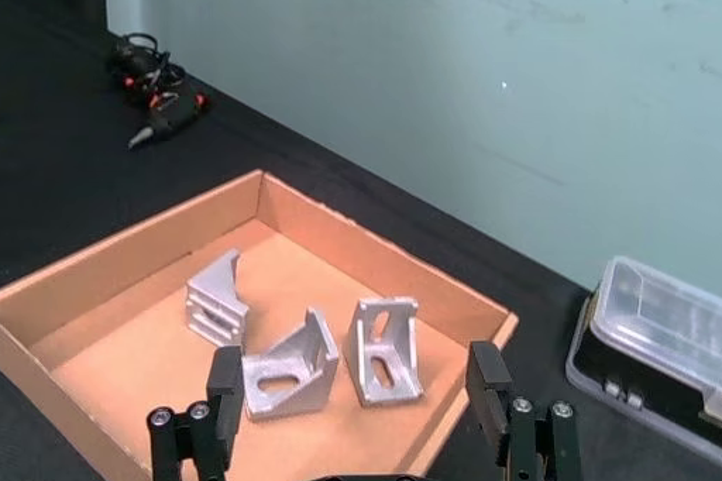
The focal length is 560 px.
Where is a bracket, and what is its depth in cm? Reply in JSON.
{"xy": [388, 351], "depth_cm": 32.1}
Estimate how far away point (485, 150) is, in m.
0.724
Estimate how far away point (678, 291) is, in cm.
35.2
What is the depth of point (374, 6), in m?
0.764
